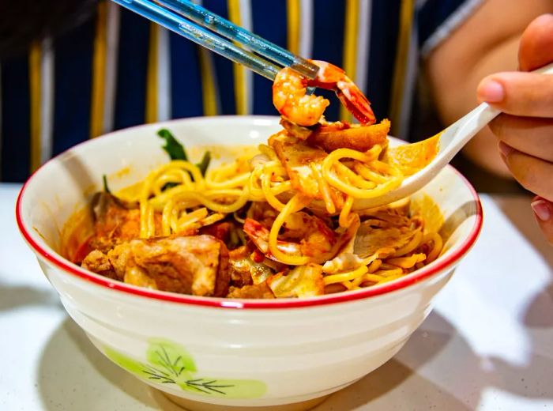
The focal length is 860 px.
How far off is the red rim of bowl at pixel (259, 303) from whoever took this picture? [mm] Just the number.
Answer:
285
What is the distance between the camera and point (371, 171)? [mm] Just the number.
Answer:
371
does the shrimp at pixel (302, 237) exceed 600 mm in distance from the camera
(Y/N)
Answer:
N
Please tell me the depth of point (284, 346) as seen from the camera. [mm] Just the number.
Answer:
296
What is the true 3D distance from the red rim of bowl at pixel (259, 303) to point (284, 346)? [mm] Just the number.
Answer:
21
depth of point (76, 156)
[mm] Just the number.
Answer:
415
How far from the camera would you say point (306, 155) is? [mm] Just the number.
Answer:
366
